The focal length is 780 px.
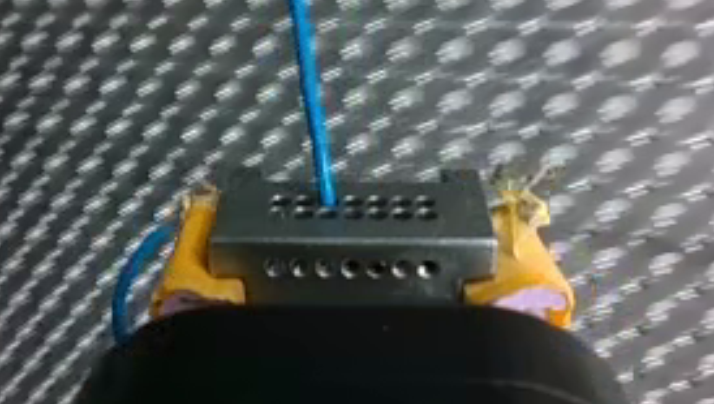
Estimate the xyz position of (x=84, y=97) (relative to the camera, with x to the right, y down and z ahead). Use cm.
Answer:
(-13.7, -5.3, 39.5)

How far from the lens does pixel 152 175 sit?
396 millimetres

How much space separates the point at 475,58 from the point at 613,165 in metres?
0.071

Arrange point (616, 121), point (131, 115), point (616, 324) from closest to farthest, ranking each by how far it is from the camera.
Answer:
1. point (616, 121)
2. point (616, 324)
3. point (131, 115)

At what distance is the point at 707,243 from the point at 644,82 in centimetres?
7.0

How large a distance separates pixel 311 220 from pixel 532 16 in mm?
217

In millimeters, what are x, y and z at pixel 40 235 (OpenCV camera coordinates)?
(-175, 19, 434)

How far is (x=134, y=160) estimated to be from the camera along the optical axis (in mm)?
396

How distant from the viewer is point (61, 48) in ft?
1.279

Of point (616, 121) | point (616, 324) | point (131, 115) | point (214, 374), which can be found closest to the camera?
point (214, 374)

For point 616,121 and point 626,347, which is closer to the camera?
point 616,121

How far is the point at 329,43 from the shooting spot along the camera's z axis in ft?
1.121

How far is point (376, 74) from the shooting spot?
33.9 centimetres

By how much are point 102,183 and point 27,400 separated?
0.162m

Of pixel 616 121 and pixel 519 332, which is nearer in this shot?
pixel 519 332

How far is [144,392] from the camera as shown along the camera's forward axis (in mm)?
79

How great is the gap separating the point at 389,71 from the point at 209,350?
0.866 feet

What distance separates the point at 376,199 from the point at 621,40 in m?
0.210

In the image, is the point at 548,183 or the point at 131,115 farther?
the point at 131,115

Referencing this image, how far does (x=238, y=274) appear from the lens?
12.0 cm

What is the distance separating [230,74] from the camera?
36.3 cm

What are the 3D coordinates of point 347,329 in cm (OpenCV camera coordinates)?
(-0.1, 1.4, 8.9)

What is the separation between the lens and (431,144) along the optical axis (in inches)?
13.43
